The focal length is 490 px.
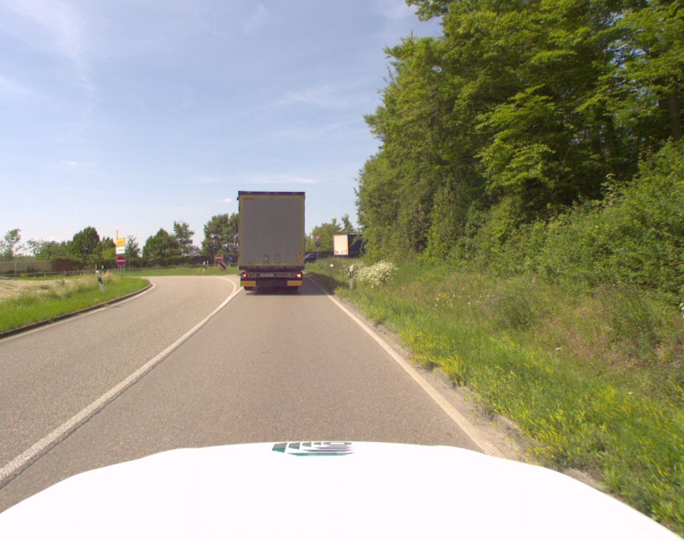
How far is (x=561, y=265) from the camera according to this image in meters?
10.5

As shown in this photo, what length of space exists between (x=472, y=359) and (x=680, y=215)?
13.4ft

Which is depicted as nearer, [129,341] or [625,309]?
[625,309]

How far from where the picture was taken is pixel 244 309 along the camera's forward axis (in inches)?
550

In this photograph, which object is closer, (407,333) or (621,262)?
(407,333)

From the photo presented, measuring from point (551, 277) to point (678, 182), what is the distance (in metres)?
2.95

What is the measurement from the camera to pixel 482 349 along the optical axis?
21.3 ft

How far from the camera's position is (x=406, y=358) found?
735 cm

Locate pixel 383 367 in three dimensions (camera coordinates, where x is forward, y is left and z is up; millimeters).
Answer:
(6832, -541, -1316)

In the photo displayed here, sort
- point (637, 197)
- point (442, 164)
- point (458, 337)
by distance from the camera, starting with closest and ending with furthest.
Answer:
1. point (458, 337)
2. point (637, 197)
3. point (442, 164)

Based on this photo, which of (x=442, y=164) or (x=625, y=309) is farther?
(x=442, y=164)

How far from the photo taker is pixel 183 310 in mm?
13877

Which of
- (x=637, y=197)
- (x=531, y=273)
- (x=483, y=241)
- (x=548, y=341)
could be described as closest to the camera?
(x=548, y=341)

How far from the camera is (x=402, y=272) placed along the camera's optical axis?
21.7m

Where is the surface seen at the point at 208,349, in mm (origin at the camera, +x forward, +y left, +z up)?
(7992, 2235, -1286)

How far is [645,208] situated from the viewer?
8423 millimetres

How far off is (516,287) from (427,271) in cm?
839

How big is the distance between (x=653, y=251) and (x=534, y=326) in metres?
2.17

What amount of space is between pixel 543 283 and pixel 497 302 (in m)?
1.38

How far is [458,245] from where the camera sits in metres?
17.5

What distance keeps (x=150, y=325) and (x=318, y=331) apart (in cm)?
391

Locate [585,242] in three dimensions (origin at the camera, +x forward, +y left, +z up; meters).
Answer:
(9.64, -4.57, 0.52)

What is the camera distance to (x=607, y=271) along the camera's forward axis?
896cm
